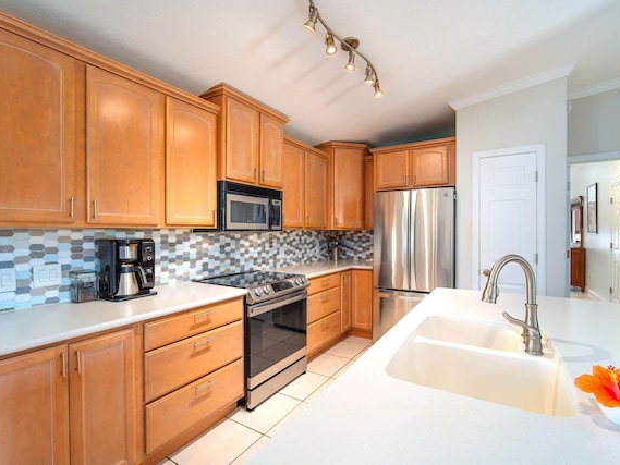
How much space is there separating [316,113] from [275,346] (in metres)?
2.20

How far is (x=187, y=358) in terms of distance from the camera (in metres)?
1.75

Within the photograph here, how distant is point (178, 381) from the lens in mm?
1708

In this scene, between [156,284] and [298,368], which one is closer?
[156,284]

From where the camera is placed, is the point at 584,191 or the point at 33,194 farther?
the point at 584,191

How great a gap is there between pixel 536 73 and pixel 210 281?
326cm

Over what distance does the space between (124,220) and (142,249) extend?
23cm

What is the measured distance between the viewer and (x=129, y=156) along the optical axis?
1758 mm

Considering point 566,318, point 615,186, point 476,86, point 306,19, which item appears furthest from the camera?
point 615,186

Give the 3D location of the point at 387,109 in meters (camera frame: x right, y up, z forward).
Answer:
(0.79, 1.25, 2.93)

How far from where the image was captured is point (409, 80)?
2.40 metres

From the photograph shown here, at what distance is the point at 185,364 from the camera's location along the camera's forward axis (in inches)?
68.7

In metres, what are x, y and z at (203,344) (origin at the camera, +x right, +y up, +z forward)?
(-0.66, -0.69, 1.82)

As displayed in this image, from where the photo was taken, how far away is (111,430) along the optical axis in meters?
1.45

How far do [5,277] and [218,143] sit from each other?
4.76 feet

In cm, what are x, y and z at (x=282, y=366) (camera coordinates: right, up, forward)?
(-22, -110, 240)

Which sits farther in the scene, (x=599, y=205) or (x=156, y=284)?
(x=599, y=205)

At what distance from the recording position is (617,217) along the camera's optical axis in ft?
14.2

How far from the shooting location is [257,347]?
85.2 inches

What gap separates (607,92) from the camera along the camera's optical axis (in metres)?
2.66

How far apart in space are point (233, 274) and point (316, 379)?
3.96ft

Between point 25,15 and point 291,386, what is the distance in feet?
9.44

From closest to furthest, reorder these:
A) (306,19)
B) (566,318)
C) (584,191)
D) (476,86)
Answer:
(566,318) < (306,19) < (476,86) < (584,191)
